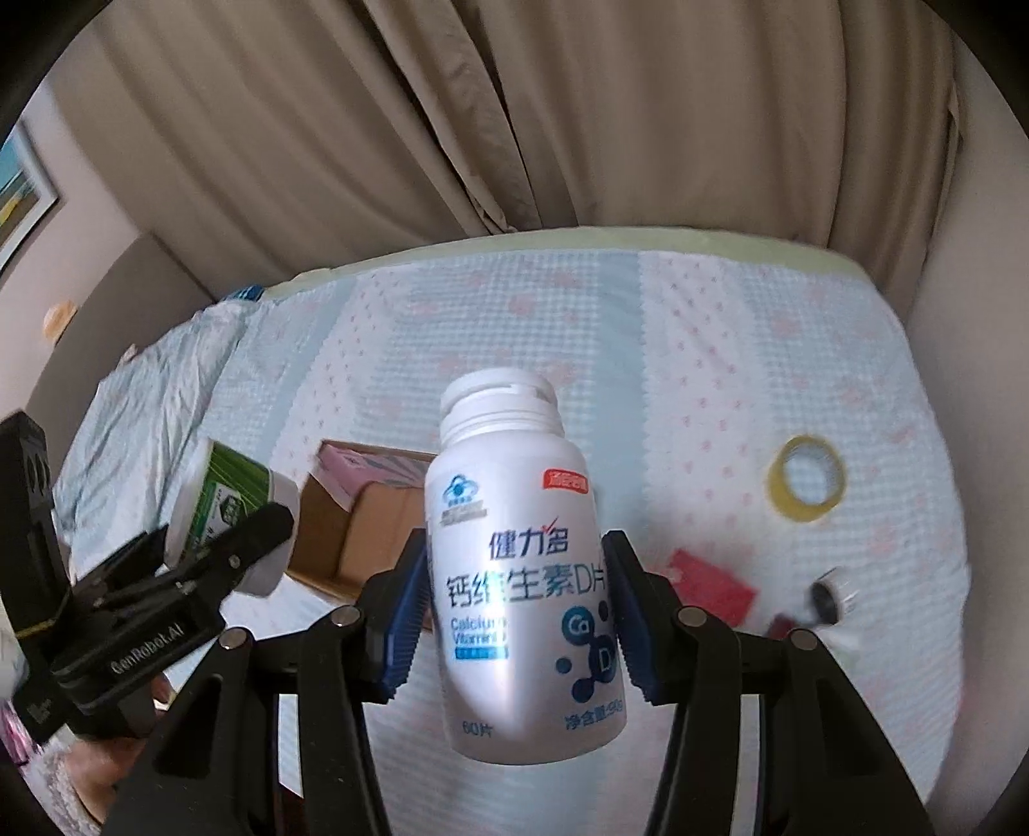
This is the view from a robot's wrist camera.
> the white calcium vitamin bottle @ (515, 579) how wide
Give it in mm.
About 47 millimetres across.
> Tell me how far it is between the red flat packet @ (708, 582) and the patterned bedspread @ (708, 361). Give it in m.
Around 0.269 metres.
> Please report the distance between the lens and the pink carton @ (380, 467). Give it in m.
0.411 metres.
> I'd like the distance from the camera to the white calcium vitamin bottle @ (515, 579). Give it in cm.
That's 8.8 centimetres.
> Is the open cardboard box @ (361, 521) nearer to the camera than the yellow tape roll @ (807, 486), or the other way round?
That's the yellow tape roll.
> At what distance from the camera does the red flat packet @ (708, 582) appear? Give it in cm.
Roughly 30.0 centimetres from the viewpoint.
